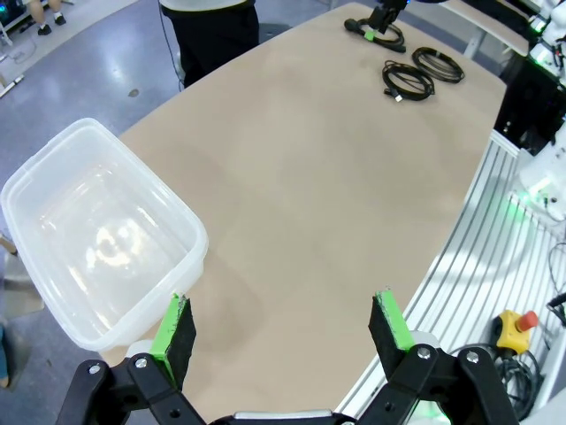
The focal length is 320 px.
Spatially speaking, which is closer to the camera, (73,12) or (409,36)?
(409,36)

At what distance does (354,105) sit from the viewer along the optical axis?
64.1 centimetres

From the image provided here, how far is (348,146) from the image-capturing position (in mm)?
584

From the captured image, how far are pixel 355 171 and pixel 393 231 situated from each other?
0.128m

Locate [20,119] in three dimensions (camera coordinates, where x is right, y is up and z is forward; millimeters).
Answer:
(-1969, 748, 1742)

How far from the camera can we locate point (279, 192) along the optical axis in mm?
525

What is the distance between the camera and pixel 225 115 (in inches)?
23.76

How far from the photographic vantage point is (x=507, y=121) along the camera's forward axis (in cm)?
164.3

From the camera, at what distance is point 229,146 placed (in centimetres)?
56.6

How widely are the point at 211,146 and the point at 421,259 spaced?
41.2 cm

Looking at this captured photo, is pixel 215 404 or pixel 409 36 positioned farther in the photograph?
pixel 409 36

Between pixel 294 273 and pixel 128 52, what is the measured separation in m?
2.515

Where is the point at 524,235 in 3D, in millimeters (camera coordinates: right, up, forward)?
(653, -47, 691)

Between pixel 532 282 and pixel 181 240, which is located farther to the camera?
pixel 532 282

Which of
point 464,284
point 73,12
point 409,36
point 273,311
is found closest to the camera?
point 273,311

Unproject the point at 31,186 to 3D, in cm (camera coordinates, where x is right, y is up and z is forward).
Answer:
(-41.5, 5.3, 41.2)

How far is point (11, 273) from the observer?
4.165 feet

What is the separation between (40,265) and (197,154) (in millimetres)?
326

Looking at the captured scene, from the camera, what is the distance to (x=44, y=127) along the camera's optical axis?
5.629 ft

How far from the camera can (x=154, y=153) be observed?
0.550m

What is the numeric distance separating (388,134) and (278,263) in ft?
1.157

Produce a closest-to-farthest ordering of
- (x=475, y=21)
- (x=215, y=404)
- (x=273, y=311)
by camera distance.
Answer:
(x=215, y=404) → (x=273, y=311) → (x=475, y=21)

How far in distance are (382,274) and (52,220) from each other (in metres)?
0.555
